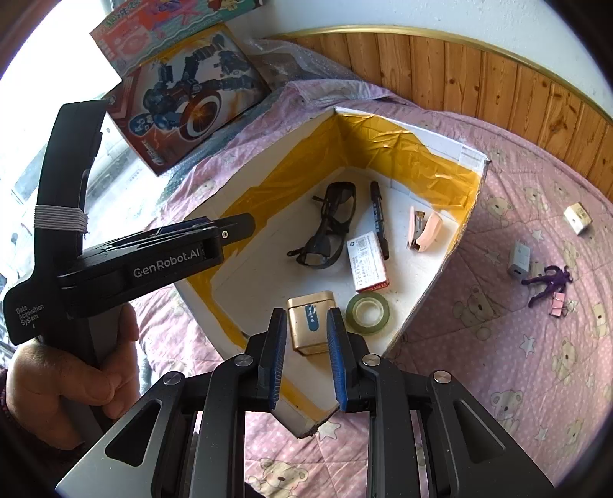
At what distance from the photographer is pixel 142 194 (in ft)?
1.670

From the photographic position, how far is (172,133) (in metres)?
0.522

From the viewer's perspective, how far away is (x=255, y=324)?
273mm

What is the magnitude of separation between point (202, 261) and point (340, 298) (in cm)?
19.2

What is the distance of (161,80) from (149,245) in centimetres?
67.8

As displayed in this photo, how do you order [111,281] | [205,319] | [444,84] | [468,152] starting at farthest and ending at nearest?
[444,84] > [468,152] > [205,319] > [111,281]

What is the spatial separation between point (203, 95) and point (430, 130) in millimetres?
606

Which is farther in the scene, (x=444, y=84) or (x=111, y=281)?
(x=444, y=84)

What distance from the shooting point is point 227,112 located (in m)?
0.586

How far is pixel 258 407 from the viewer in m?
0.067

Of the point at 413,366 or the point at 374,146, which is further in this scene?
the point at 374,146

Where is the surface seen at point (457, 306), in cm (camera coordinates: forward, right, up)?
(22.6, 17.8, -6.1)

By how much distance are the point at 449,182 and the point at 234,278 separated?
1.030ft

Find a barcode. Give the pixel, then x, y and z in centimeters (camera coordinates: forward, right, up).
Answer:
(366, 262), at (26.2, 7.2, -1.0)

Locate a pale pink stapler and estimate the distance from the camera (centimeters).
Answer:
(423, 230), 26.6 centimeters

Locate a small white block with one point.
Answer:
[579,218]

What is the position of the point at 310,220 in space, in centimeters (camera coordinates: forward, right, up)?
(34.1, 1.1, 4.9)

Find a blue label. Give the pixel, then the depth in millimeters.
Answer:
[310,320], 213 millimeters

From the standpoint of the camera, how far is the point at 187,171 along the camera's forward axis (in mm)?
491

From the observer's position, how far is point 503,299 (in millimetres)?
211

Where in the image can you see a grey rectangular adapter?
(519, 261)

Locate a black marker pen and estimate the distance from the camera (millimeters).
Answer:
(379,218), 301 millimeters

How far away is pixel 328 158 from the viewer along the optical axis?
34.7 centimetres
